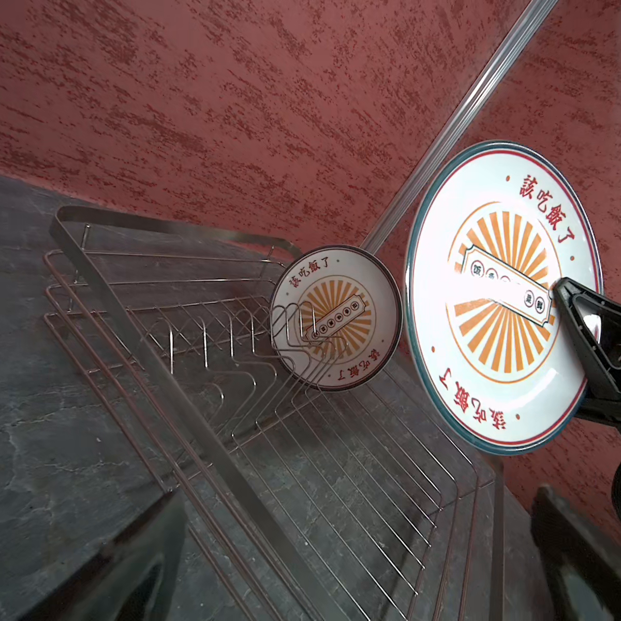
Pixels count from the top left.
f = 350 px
(1) Horizontally in the photo, is the path from the dish rack seen at (347, 522) to the plate seen at (502, 236) to the right or to the left?
Solution: right
(2) If someone slid the plate seen at (502, 236) over to the dish rack seen at (347, 522), would it travel up or down in the frame?
Solution: down
(3) The dish rack seen at (347, 522) stays put; to reach it, must the plate seen at (502, 236) move farther from the camera or closer to it?
Solution: farther
